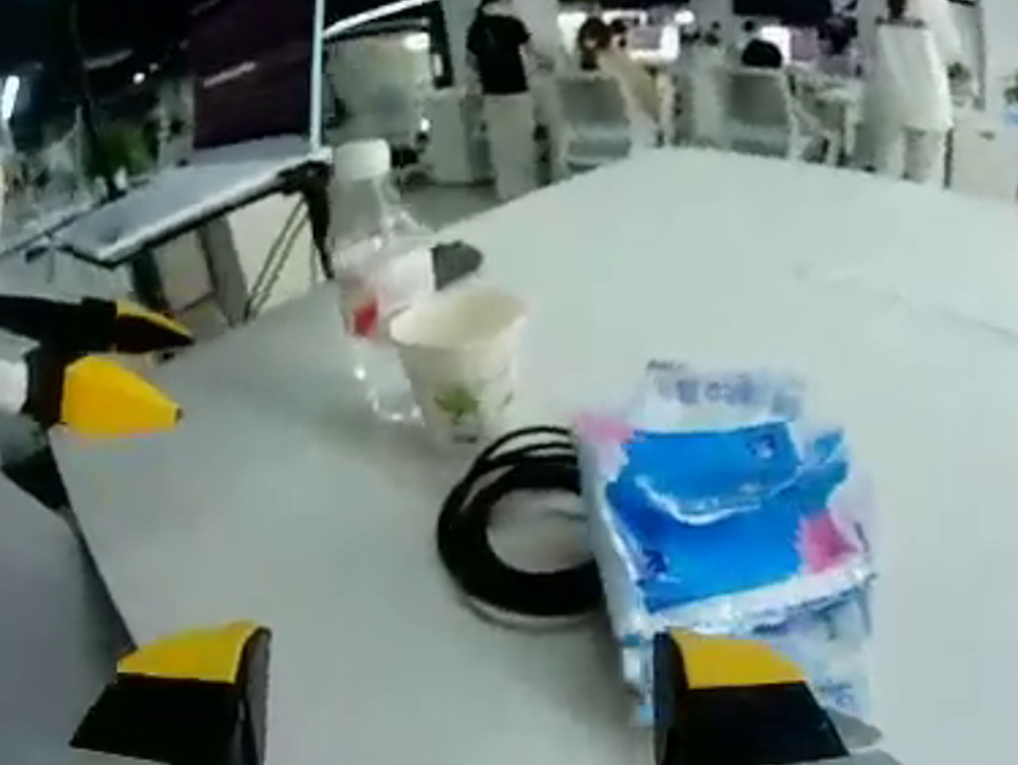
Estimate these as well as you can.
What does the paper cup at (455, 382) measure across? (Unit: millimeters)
59
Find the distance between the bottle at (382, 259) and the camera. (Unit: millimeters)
322
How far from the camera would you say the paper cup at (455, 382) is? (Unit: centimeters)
30
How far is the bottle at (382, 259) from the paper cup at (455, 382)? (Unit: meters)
0.08
